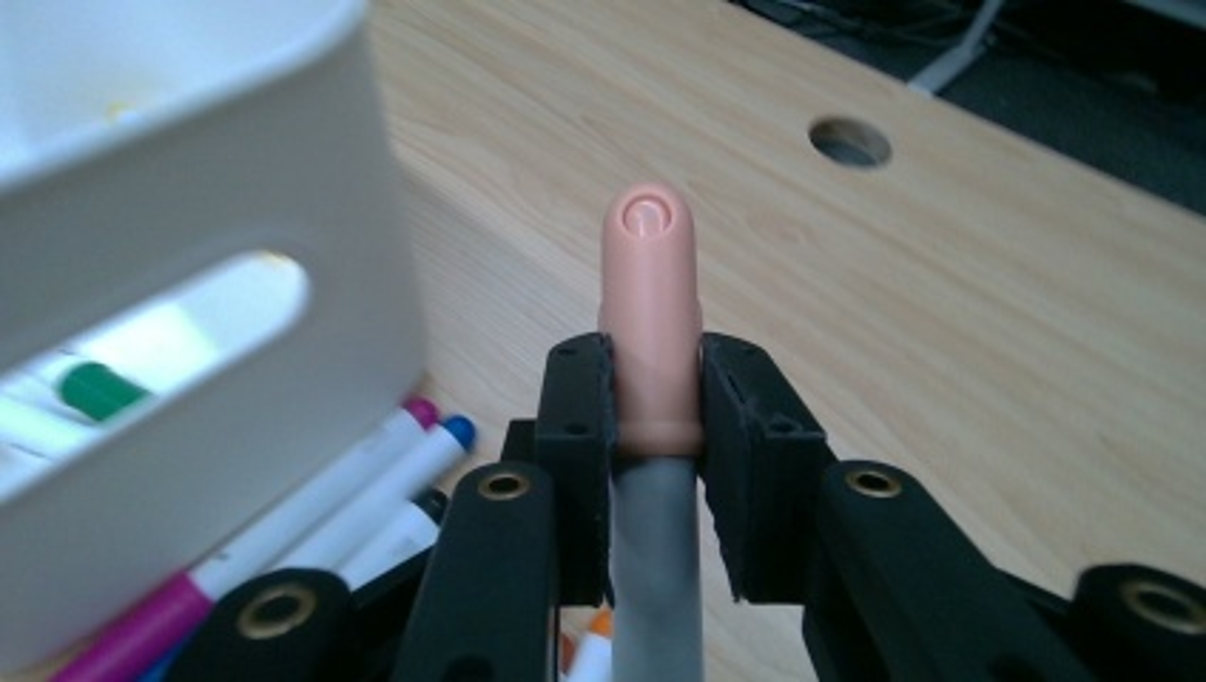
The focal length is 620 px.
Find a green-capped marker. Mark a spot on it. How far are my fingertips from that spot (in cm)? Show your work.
Where the fingertips would meet: pixel (650, 376), depth ≈ 11.2 cm
Green-capped marker: pixel (98, 390), depth ≈ 21.3 cm
Forward = object depth - fingertip depth = 21.3 - 11.2 = 10.1 cm
Right of the fingertips ≈ -18.4 cm
Down from the fingertips ≈ 1.1 cm
Straight-line distance = sqrt(forward^2 + right^2 + down^2) = sqrt(10.1^2 + (-18.4)^2 + 1.1^2) = 21.0 cm
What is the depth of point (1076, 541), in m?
0.227
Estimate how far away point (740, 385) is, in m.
0.087
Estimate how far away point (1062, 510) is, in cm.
23.4
